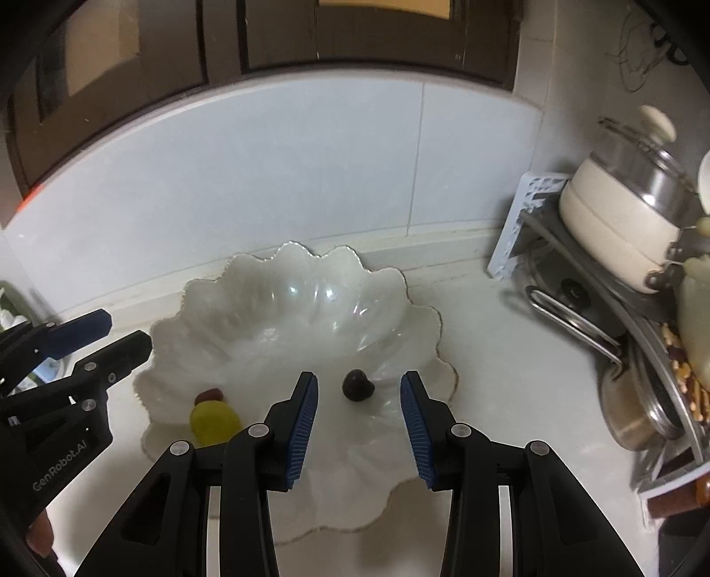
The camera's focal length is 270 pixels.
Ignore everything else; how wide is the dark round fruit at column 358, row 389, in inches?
about 1.1 in
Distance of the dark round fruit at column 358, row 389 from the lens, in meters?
about 0.237 m
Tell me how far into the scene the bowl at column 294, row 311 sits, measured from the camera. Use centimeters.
about 30.4 cm
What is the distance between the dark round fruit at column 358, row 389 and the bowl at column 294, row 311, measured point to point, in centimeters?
about 12.0 cm
